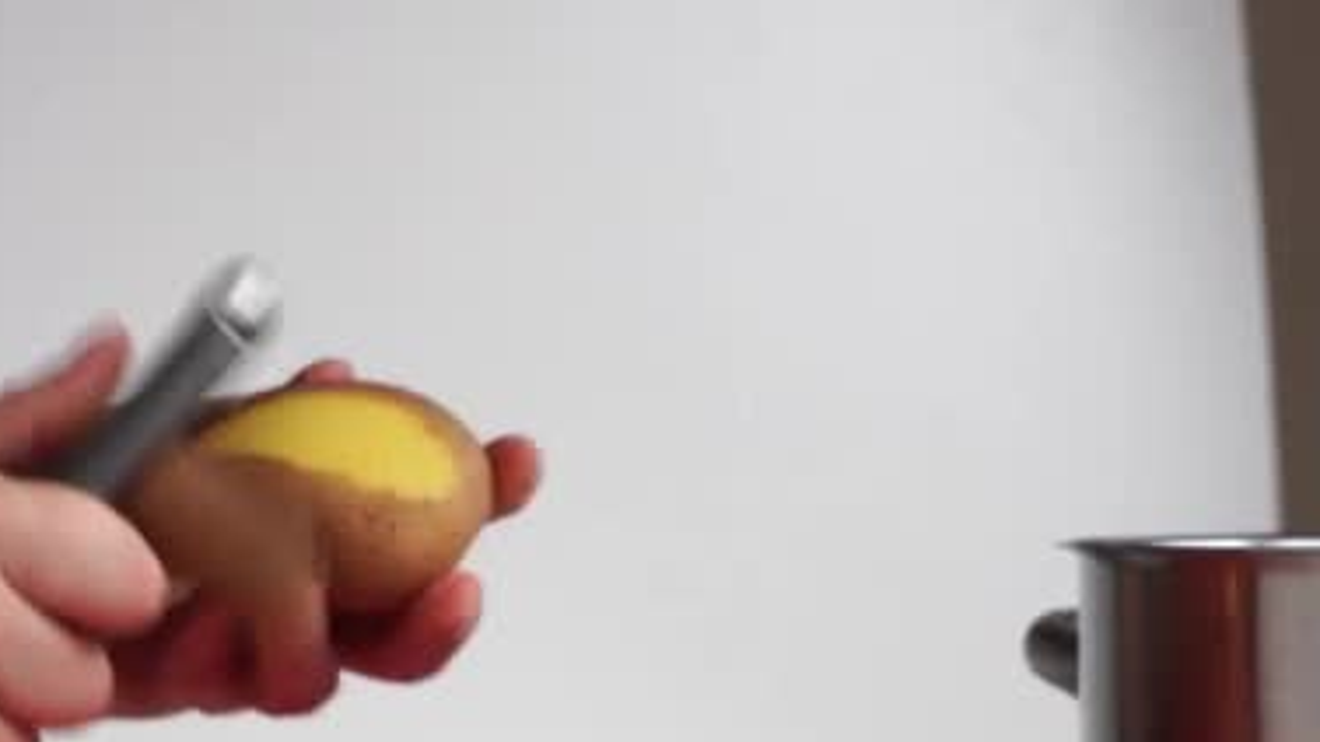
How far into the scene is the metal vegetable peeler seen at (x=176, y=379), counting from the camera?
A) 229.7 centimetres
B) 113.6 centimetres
B
